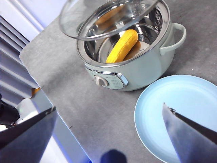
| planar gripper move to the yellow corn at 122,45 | right: 3.1 cm and up: 1.3 cm |
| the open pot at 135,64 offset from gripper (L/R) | right: 5.2 cm |
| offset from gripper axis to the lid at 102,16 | left: 2.6 cm and up: 8.5 cm |
